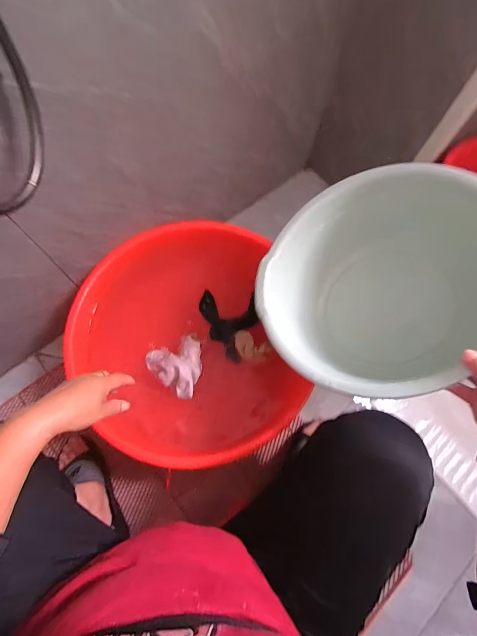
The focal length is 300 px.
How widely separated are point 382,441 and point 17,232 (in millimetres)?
674

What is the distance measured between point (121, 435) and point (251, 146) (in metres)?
0.723

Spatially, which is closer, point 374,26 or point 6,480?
point 6,480

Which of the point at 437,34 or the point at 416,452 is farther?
the point at 437,34

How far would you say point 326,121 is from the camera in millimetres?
870

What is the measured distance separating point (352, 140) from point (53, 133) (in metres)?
0.762

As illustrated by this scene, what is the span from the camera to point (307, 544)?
15.16 inches

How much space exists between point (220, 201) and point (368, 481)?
0.723 metres

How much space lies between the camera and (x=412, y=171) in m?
0.474

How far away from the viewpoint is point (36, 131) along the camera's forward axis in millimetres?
392

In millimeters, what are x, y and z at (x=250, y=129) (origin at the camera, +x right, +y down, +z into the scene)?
(28, -443, 716)

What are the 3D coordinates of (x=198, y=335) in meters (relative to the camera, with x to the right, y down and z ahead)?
(-0.092, 0.041, 0.707)

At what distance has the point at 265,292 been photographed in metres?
0.560

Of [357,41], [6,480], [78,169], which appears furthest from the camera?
[357,41]

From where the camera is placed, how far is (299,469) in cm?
42.6

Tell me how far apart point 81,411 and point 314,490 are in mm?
319

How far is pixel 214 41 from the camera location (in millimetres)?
525

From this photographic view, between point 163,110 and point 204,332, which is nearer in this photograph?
point 163,110

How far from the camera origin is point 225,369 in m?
0.698

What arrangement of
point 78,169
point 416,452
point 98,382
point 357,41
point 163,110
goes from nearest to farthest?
point 416,452 < point 98,382 < point 78,169 < point 163,110 < point 357,41

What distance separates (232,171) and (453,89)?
0.491 meters

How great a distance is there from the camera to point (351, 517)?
1.237ft

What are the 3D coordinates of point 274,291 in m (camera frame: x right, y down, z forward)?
(0.067, -0.050, 0.568)
